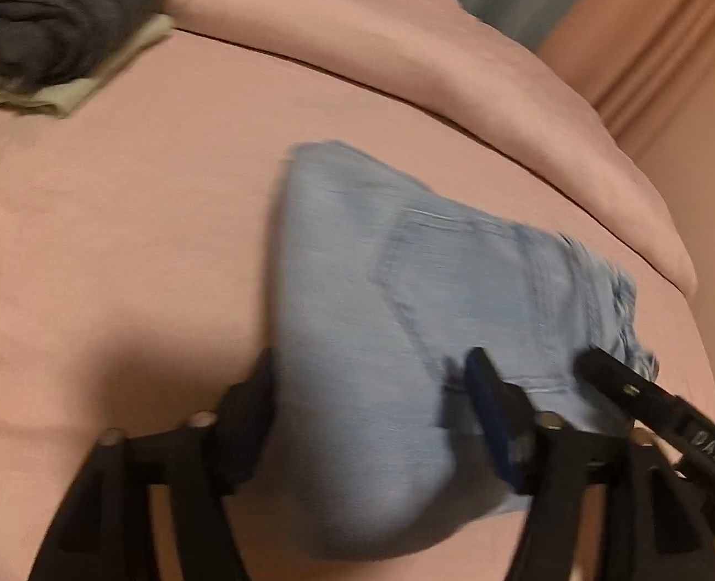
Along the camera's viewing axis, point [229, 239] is 163 millimetres out.
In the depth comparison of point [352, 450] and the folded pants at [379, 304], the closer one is point [352, 450].
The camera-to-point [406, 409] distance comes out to 119 millimetres.
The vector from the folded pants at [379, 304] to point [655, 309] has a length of 575 millimetres.
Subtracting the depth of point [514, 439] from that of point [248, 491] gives 33 millimetres.
